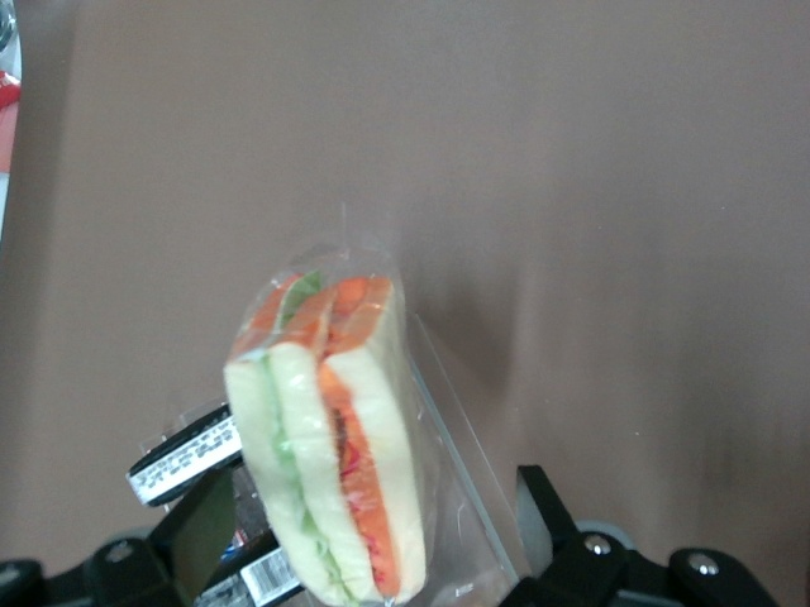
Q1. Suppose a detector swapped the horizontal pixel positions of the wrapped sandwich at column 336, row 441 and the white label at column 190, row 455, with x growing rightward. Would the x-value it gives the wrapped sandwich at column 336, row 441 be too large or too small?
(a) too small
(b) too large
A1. (a) too small

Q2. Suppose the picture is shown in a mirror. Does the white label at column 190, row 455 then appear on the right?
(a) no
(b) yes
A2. (b) yes

